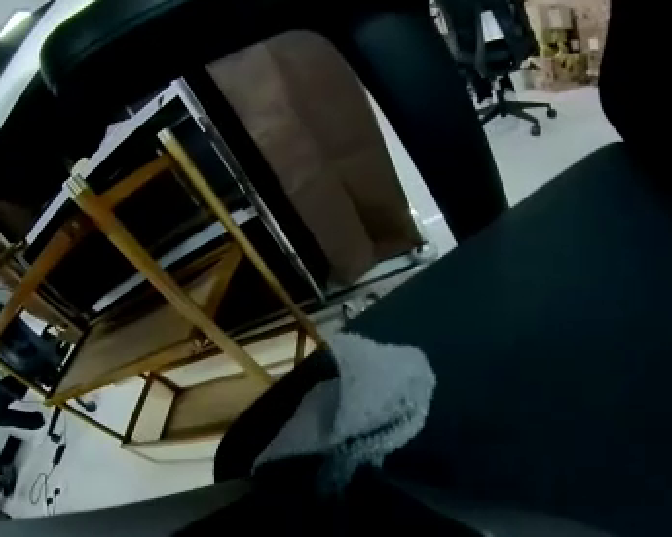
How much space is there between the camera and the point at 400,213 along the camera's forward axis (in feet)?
2.466

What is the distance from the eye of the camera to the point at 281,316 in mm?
821

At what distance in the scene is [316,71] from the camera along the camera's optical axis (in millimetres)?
550

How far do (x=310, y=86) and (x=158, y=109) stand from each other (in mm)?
314

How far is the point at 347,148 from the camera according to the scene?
25.64 inches

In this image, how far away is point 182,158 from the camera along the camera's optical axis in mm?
494

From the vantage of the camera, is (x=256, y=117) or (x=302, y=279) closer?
(x=256, y=117)

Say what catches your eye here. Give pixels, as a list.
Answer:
- seat (645,347)
- grey fuzzy cloth (369,388)

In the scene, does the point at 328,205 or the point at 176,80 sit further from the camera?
the point at 328,205

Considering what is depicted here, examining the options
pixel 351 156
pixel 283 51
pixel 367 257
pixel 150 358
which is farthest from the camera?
pixel 367 257

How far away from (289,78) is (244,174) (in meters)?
0.217

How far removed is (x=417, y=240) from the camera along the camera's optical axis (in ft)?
2.613

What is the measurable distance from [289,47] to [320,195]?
1.044 ft

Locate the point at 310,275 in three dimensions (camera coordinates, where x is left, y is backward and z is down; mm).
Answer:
(69, -800, 18)

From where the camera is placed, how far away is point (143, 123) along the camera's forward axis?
54.7cm

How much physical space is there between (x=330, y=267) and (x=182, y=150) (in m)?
0.466

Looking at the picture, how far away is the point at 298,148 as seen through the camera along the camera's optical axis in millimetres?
632

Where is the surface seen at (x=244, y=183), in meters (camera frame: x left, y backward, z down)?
(0.199, -0.635, -0.189)
